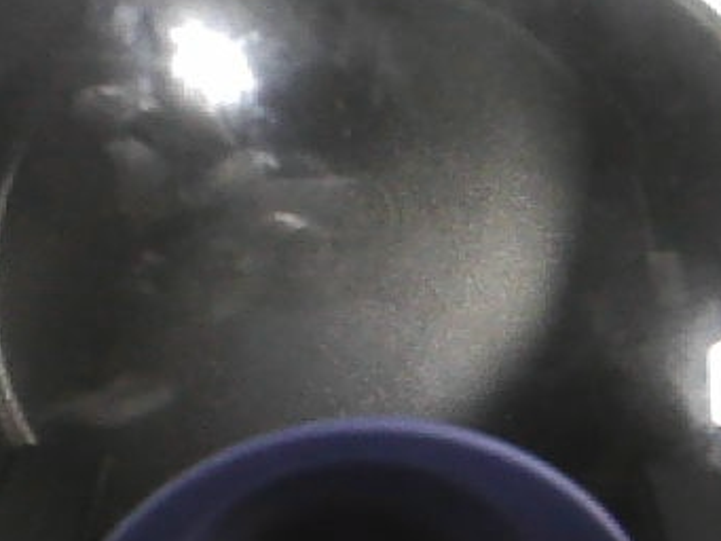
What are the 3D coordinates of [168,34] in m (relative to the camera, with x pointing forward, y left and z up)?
(0.207, 0.038, 0.046)

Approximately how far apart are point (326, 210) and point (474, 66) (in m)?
0.042

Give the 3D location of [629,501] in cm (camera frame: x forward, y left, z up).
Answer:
(10.6, -2.8, -2.4)

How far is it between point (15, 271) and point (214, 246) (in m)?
0.041

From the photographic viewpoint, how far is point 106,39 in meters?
0.206

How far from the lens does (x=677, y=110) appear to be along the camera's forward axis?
218mm

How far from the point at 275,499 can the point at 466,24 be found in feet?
0.452

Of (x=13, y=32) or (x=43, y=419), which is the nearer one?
(x=13, y=32)

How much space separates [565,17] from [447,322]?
0.068m

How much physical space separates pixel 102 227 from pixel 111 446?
48mm

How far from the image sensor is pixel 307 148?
215 millimetres

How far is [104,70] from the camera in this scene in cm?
20.8

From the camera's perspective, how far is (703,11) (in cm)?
21.1

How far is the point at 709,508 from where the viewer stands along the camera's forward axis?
0.335 ft

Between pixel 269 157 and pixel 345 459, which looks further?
pixel 269 157

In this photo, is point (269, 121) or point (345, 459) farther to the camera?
point (269, 121)

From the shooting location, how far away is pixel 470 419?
0.225 meters

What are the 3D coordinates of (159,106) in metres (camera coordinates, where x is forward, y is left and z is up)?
(0.211, 0.040, 0.033)

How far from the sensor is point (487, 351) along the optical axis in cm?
22.6

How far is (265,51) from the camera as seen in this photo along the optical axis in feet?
0.688

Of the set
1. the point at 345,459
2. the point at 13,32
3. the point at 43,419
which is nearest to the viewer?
the point at 345,459

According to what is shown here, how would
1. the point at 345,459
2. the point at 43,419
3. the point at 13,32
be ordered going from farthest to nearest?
the point at 43,419 > the point at 13,32 > the point at 345,459
